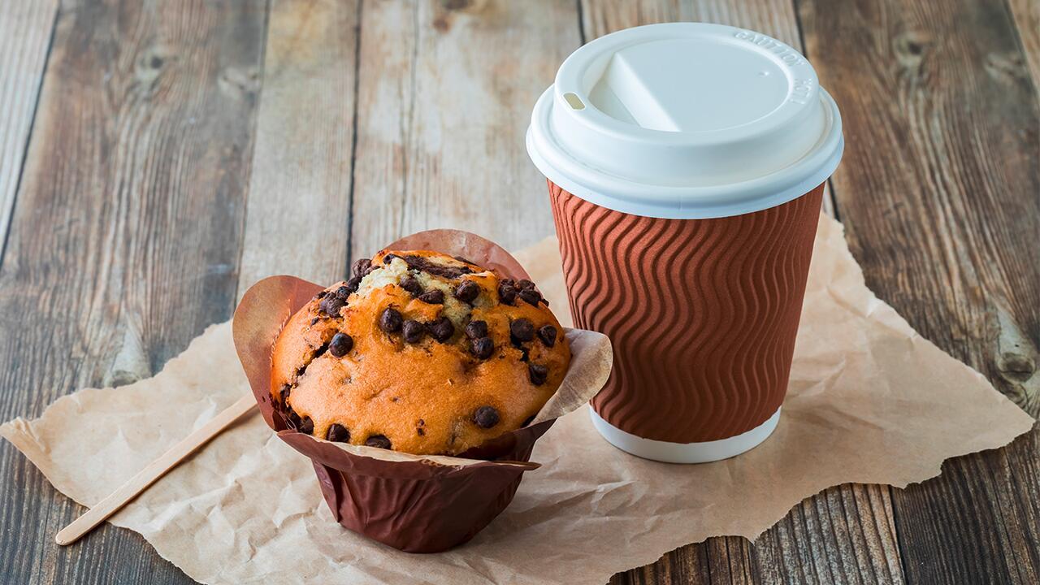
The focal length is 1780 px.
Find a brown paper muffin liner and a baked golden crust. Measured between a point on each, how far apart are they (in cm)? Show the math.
Brown paper muffin liner: pixel (404, 477), depth: about 48.5 cm
Baked golden crust: pixel (419, 355), depth: about 49.6 cm
Gap across the image: about 3.3 cm
Depth gap = 49.6 - 48.5 = 1.1 cm
Straight-line distance = sqrt(gap across the image^2 + depth gap^2) = sqrt(3.3^2 + 1.1^2) = 3.5 cm
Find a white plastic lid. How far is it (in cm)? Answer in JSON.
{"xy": [686, 123], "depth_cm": 49.7}
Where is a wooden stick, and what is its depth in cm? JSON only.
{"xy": [154, 471], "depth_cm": 54.9}
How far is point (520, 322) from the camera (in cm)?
50.6
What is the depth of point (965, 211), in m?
0.664
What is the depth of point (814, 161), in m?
0.492
